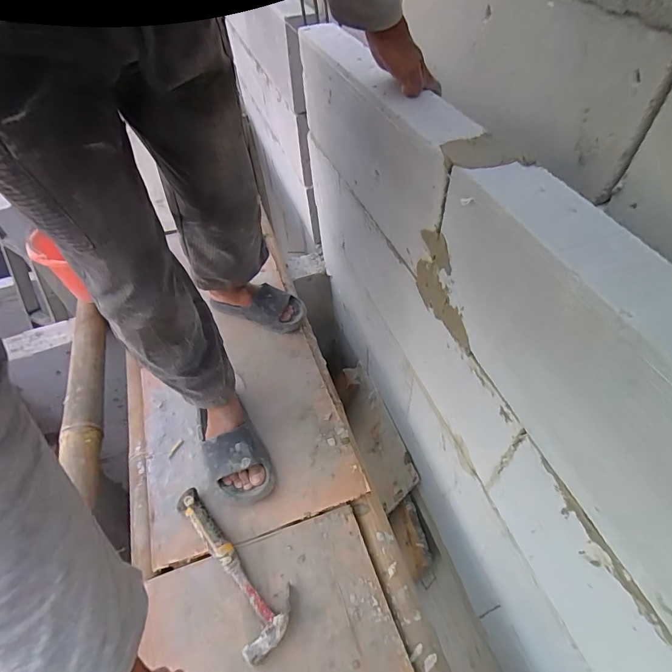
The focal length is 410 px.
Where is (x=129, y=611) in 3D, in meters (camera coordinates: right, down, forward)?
(-0.148, 0.198, 0.295)

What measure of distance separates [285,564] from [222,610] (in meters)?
0.112

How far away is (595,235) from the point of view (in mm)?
351

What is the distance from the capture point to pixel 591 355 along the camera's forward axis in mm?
333

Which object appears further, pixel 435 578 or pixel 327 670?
pixel 435 578

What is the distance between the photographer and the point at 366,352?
3.641 ft

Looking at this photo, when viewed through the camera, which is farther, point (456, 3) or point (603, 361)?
point (456, 3)

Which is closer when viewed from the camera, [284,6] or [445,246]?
[445,246]

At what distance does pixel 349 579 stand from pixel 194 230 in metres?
0.654

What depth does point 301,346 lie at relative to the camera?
3.270 ft

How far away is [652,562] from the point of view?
0.330 m

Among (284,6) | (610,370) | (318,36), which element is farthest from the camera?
(284,6)

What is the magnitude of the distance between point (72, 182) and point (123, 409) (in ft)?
3.651

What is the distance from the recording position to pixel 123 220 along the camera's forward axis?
43.8 cm

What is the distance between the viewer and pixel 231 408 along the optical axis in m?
0.756

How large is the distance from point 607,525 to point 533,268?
0.239m

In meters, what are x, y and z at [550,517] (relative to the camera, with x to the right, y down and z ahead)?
(0.239, 0.203, 0.457)

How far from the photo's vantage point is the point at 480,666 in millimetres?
929

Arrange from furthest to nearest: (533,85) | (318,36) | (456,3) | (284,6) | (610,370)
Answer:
(284,6) > (318,36) > (456,3) > (533,85) > (610,370)

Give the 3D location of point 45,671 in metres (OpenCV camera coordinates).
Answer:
(-0.172, 0.199, 0.243)

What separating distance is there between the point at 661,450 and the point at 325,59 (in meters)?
0.756

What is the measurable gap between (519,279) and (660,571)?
0.861ft

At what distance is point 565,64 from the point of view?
1.664 ft
